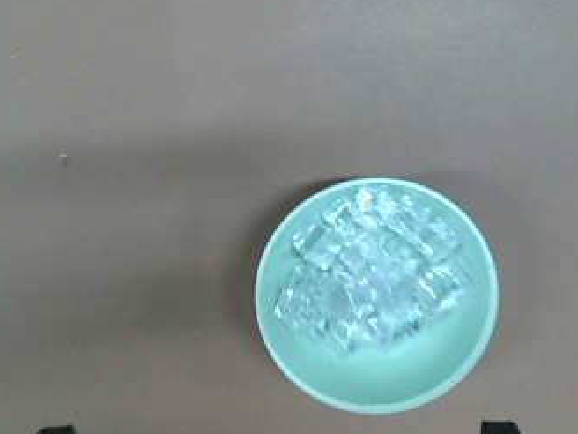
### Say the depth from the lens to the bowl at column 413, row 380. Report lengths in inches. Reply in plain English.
Looks like 15.6 in.

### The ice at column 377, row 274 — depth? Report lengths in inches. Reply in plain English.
It's 15.6 in away.

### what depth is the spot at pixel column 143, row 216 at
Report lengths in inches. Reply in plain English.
About 16.8 in from the camera.

